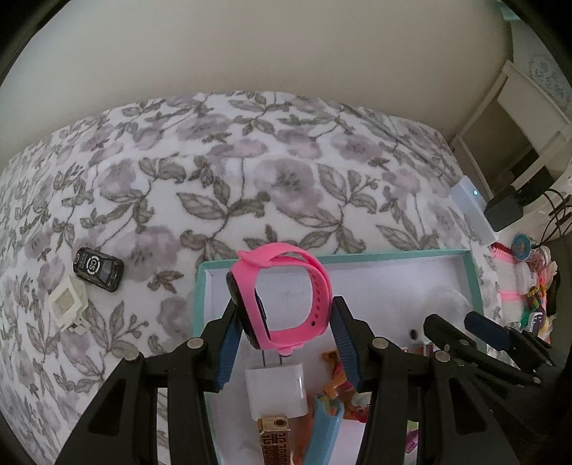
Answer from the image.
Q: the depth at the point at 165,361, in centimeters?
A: It's about 6.9 centimeters away.
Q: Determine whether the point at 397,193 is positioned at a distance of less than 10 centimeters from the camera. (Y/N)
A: N
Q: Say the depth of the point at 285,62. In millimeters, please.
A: I'd say 280 millimeters.
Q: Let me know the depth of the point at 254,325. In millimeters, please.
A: Depth: 95 millimeters.
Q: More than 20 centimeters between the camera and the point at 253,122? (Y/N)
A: Y
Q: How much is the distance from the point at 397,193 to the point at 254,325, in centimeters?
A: My estimate is 23.2 centimeters.
